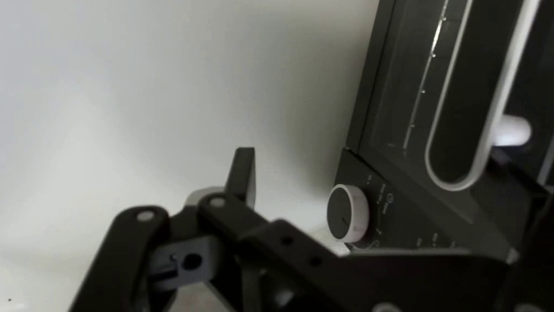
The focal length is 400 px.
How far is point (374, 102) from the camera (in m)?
0.31
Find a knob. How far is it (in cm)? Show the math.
Pixel: (349, 209)
Edge pixels: (348, 185), (348, 242)
Size in the image = 242 - 185 = 57 px
Real size ≈ 4.1 cm
Distance from the camera = focal length · real size / size in the image = 400 · 4.1 / 57 = 28.8 cm
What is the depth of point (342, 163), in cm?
33.9
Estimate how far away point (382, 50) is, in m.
0.31
